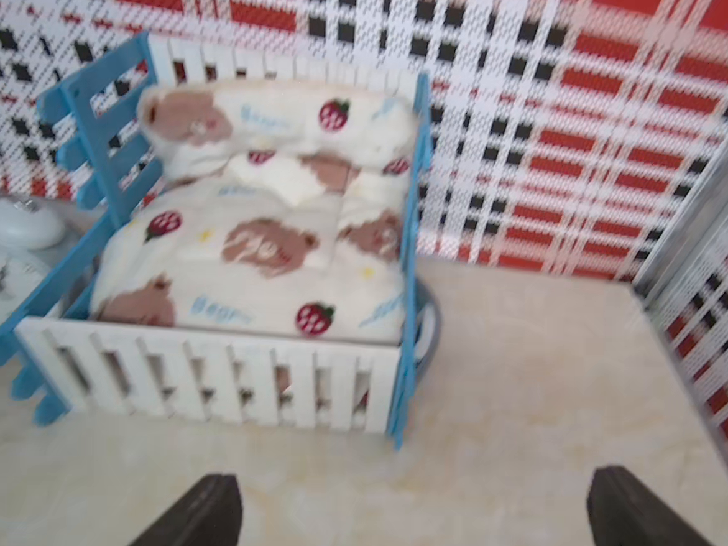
how much left or right till im lined up with the white alarm clock
1. 326 mm to the left
2. 326 mm to the right
Answer: 1. 326 mm to the left
Range to the white alarm clock?
1. 514 mm
2. 332 mm
Answer: 2. 332 mm
